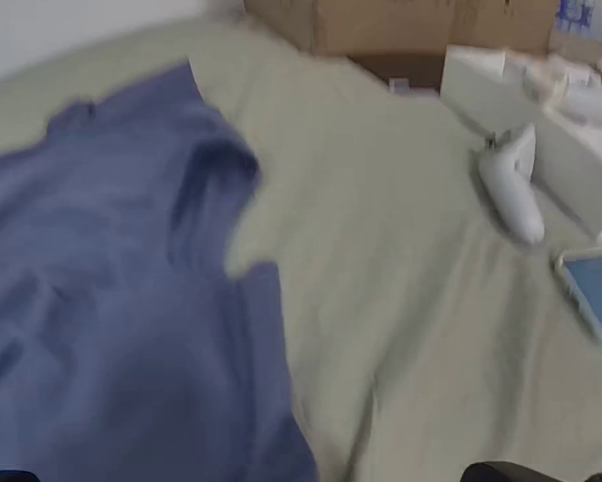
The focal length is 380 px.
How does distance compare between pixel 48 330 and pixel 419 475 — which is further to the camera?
pixel 48 330

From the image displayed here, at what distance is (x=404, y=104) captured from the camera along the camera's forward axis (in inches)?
17.22

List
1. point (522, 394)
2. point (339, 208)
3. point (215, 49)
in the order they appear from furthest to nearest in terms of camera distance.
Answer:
point (215, 49) > point (339, 208) > point (522, 394)

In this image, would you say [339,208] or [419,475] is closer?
[419,475]

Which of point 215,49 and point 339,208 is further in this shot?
point 215,49

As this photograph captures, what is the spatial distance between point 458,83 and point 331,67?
0.635ft

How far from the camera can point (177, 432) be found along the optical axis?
0.547 feet

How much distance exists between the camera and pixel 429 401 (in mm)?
181

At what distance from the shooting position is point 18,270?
0.234 meters

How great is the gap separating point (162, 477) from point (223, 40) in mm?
748

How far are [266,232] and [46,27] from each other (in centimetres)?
105.3

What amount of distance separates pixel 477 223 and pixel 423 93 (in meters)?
0.261

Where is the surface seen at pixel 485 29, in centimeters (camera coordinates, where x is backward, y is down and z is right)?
(-59.3, -39.9, 35.2)

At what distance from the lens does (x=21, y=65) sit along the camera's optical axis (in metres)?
0.828

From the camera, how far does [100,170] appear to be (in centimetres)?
32.0

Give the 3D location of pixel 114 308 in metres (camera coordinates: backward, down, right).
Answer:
(-0.219, 0.041, -0.120)

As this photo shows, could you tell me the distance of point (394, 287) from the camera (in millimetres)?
237

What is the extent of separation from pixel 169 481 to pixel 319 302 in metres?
0.134

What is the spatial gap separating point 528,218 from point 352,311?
0.167 metres

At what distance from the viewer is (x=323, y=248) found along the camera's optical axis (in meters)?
0.261

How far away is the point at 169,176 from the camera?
309mm

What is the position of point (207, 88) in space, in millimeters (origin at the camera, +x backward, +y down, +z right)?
(-479, -211, -120)

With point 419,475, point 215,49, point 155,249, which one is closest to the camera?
point 419,475
